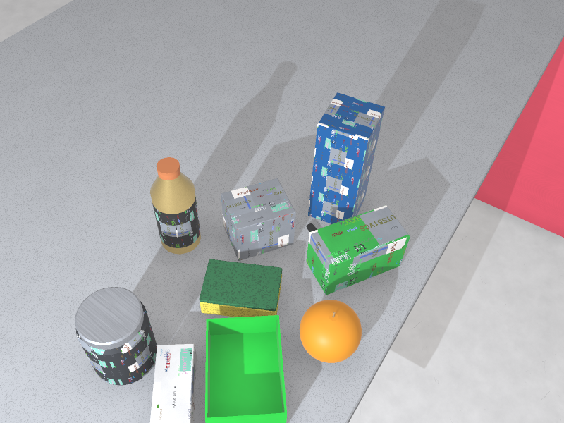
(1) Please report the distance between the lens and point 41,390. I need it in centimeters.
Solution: 69.7 cm
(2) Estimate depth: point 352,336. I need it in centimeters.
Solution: 69.0 cm
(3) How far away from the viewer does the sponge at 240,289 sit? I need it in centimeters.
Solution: 75.8 cm
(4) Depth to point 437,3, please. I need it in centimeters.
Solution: 131.4 cm
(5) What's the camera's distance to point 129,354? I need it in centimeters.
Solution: 64.9 cm
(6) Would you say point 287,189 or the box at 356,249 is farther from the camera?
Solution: Point 287,189
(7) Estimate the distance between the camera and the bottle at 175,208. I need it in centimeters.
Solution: 75.5 cm
